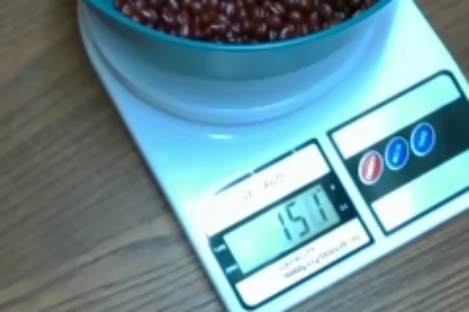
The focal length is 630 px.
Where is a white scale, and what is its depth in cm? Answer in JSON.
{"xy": [320, 160], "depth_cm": 29.5}
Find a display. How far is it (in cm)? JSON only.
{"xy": [298, 219], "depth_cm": 29.2}
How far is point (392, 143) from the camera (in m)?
0.297
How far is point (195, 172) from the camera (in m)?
0.295
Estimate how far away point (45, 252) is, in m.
0.310
